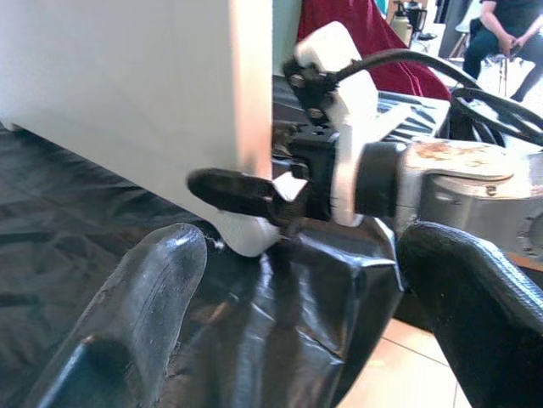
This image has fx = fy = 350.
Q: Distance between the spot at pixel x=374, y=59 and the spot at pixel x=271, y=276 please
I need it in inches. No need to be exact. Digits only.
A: 6
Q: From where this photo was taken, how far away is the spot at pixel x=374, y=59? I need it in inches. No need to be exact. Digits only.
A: 8
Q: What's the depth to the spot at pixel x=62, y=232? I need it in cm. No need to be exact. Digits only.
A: 28
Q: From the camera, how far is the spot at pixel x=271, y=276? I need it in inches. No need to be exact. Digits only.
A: 10
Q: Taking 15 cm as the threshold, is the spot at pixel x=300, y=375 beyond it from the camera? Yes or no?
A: yes
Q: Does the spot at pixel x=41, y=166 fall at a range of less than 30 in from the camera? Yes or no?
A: yes
